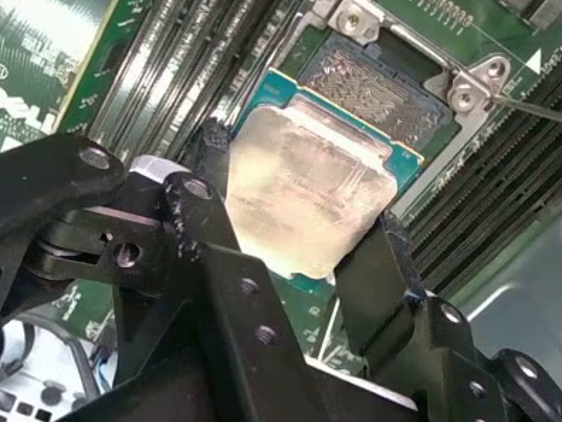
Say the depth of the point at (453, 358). 10.0 cm.
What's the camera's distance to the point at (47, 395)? 28.5 cm.
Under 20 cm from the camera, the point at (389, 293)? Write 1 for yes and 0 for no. 1
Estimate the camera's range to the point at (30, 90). 18.7 cm.
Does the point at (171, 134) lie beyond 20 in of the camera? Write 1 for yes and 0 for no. 0
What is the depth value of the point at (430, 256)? 22.8 cm.
